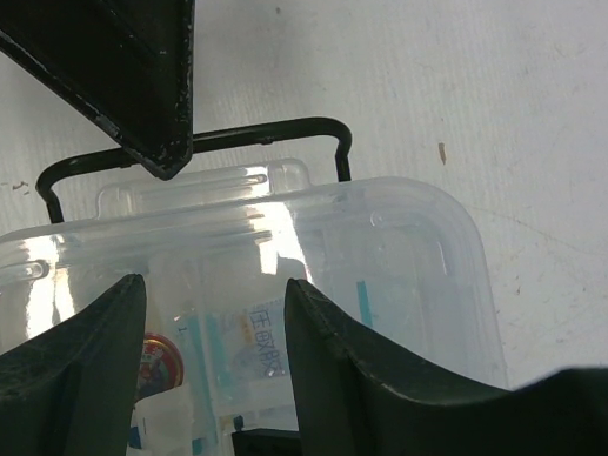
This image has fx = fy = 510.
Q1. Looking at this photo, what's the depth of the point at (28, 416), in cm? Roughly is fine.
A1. 6 centimetres

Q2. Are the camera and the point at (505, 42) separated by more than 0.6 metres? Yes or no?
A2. No

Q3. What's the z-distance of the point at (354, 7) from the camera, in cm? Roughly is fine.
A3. 30 centimetres

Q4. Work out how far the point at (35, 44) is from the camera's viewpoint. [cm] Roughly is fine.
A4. 11 centimetres

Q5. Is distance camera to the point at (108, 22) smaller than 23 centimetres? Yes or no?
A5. Yes

